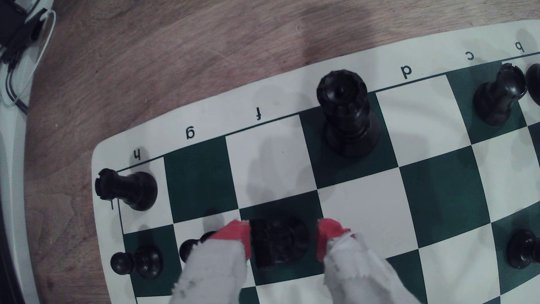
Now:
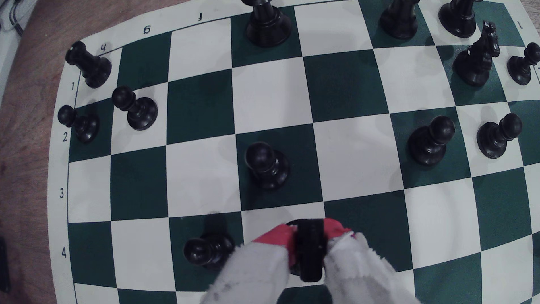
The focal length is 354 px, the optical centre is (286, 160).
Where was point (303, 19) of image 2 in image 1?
[390, 111]
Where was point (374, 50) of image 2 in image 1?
[473, 146]
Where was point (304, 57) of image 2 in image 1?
[400, 168]
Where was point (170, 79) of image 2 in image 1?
[240, 205]
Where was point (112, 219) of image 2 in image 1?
out of view
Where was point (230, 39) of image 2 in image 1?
[306, 148]
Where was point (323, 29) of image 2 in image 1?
[416, 124]
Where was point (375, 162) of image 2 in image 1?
[478, 277]
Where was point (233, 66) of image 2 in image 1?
[318, 187]
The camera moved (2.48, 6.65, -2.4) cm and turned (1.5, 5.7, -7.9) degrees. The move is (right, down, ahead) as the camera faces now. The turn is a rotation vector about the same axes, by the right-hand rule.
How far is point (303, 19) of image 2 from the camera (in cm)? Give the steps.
In image 1: (390, 111)
Lens distortion: too large to triangulate
Estimated depth: about 18.2 cm
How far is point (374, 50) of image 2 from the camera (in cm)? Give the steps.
In image 1: (473, 146)
Lens distortion: too large to triangulate
Estimated depth: about 17.3 cm
